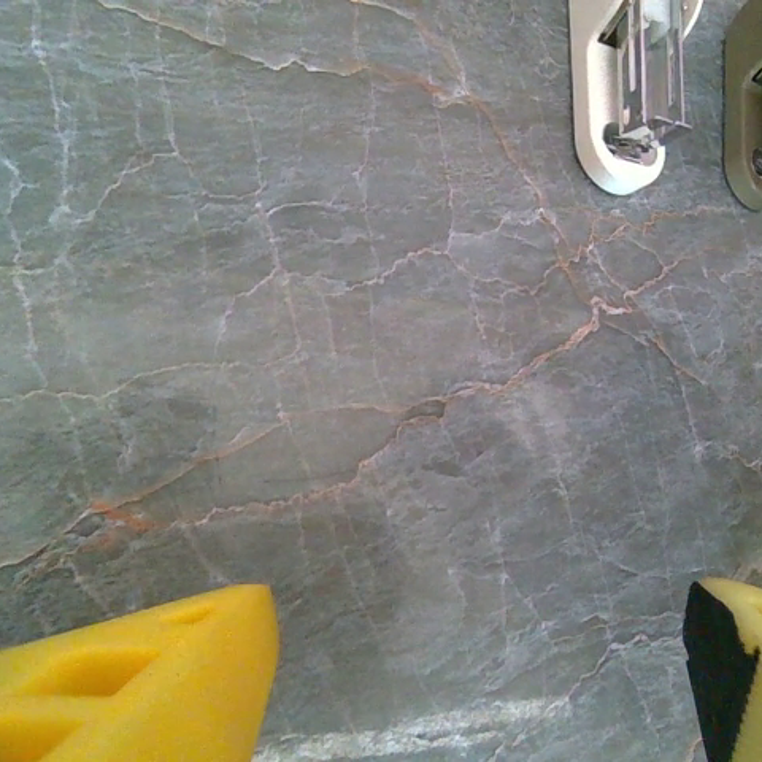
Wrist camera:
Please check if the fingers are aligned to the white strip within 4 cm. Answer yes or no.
No.
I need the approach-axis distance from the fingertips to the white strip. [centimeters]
2.3
